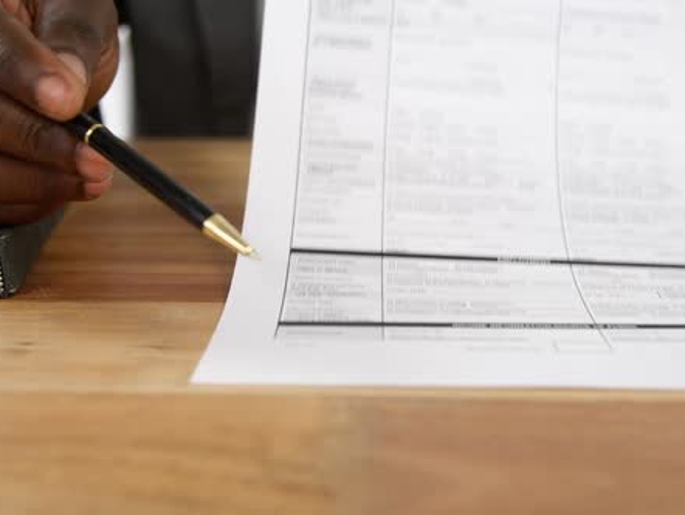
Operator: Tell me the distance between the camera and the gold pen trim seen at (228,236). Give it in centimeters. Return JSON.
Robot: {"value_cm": 45.6}
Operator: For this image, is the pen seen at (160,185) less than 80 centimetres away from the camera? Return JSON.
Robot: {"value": true}
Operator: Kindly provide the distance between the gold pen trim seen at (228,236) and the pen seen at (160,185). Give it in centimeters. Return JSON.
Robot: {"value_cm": 3.1}
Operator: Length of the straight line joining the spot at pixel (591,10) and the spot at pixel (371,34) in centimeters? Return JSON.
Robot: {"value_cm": 9.9}
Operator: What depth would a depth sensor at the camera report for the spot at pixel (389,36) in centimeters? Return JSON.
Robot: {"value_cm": 55.2}
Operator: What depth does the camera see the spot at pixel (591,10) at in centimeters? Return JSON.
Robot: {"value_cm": 55.9}
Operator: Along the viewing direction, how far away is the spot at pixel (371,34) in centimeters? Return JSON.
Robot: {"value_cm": 55.1}
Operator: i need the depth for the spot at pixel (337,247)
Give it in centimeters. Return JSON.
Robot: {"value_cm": 48.9}
